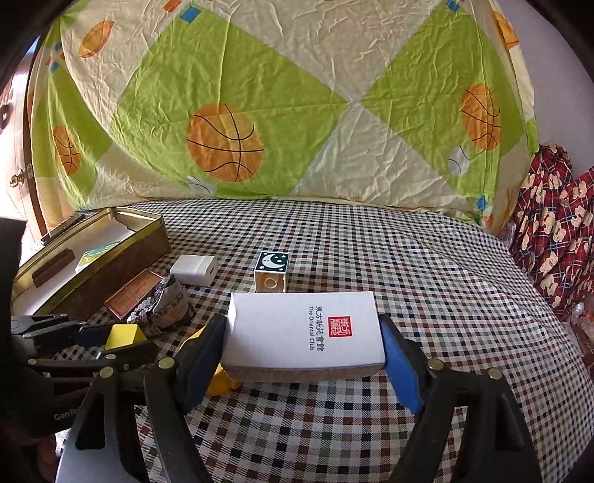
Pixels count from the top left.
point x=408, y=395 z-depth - 65 millimetres.
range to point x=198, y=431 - 108 millimetres.
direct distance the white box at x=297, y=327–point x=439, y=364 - 65 millimetres.
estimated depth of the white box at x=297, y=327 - 103 millimetres.
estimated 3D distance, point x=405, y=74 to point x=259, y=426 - 533 millimetres.
